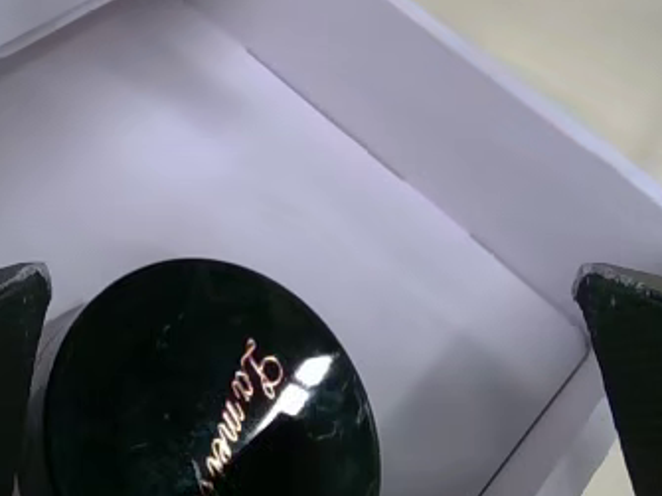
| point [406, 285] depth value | 17 cm |
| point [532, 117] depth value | 16 cm |
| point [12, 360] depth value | 8 cm |
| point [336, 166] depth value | 18 cm |
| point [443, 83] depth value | 17 cm |
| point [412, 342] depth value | 17 cm |
